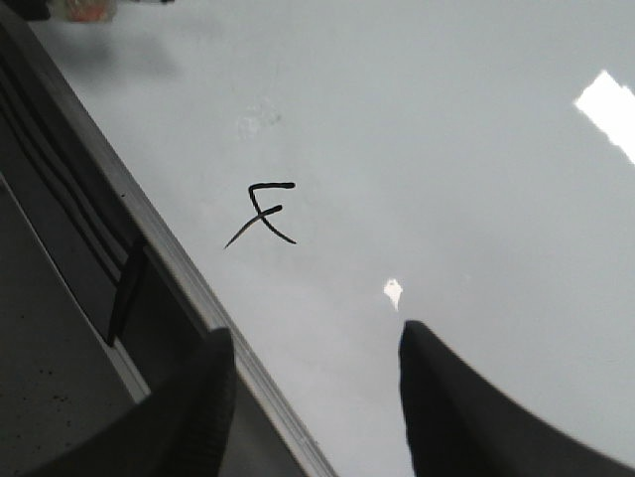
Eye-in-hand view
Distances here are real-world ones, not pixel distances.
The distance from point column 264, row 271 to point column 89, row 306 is 44 centimeters.
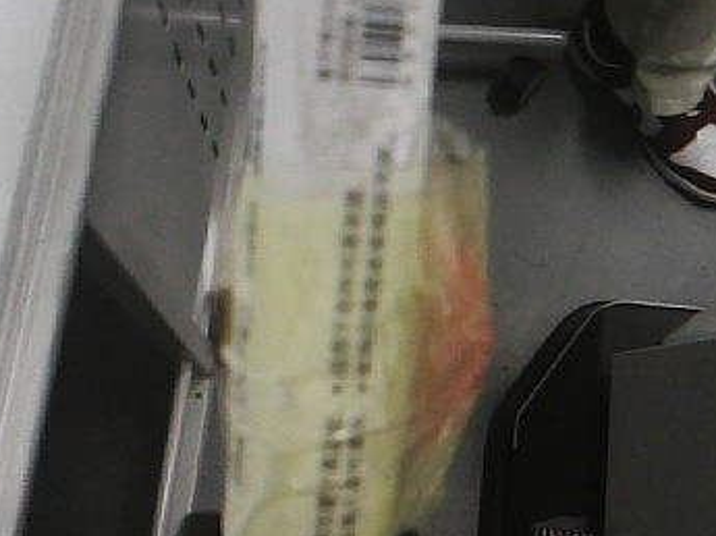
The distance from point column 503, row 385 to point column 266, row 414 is 103 centimeters.
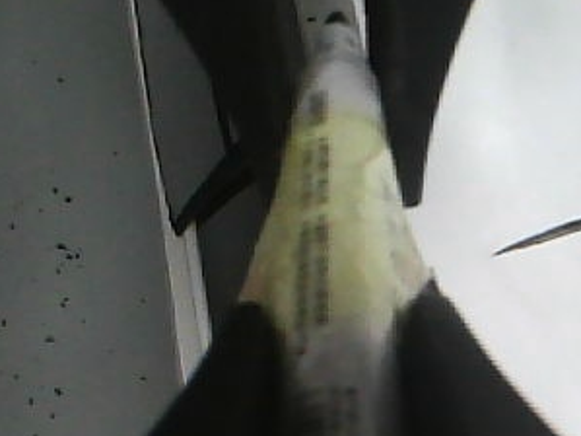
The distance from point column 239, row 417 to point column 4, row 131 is 107 centimeters.
